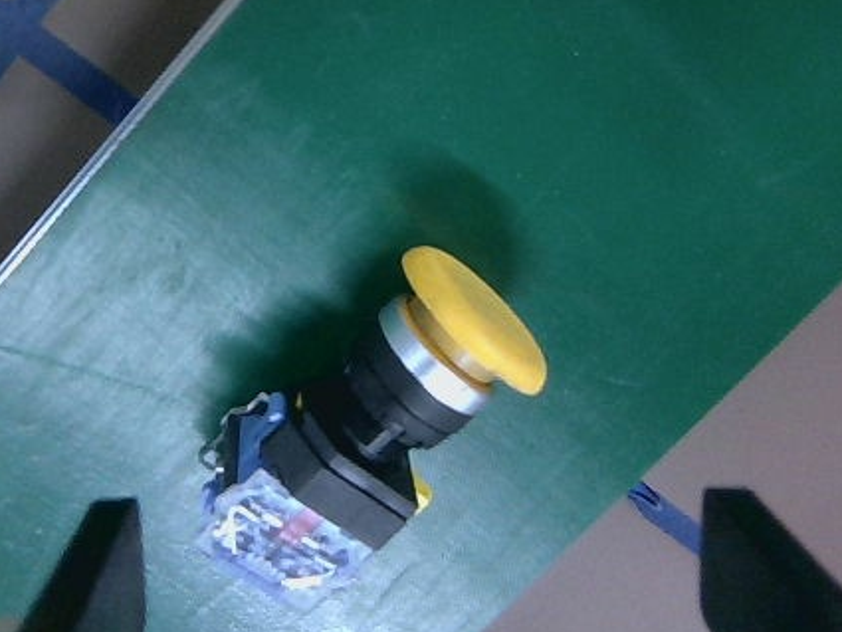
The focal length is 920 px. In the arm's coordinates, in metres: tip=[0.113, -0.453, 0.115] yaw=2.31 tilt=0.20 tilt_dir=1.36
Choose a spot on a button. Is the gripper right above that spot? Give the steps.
Button: pixel (373, 419)
Going straight down, the gripper lands at: (384, 416)
Offset right in the image ≈ -0.002 m
Offset up in the image ≈ -0.001 m
Image right, in the arm's axes = (cos(yaw), sin(yaw)) = (cos(2.31), sin(2.31)) = (-0.674, 0.739)
Image up, in the arm's axes = (-sin(yaw), cos(yaw)) = (-0.739, -0.674)
Move = offset right * image right + offset up * image up = -0.002 * (-0.674, 0.739) + (-0.001) * (-0.739, -0.674) = (0.002, -0.001) m
Goal = tip + move = (0.113, -0.453) + (0.002, -0.001) = (0.115, -0.454) m
Length of the move = sqrt(0.002^2 + (-0.001)^2) = 0.002 m
Lined up (within 0.02 m)? 0.002 < 0.02, so yes
